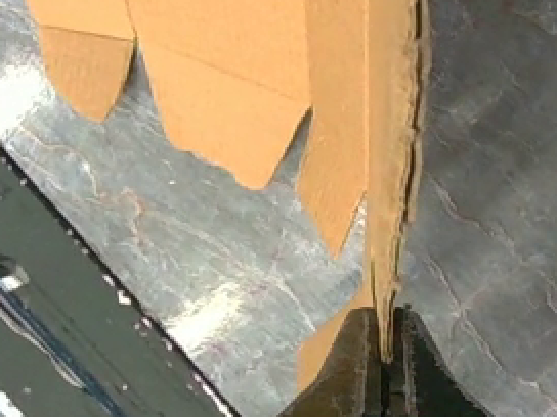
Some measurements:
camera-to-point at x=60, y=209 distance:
40.9 cm
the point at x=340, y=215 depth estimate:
33.5 cm
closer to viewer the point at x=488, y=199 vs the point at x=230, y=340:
the point at x=488, y=199
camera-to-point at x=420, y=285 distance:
35.3 cm
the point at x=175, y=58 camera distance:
34.3 cm
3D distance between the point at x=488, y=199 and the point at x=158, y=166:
15.1 cm
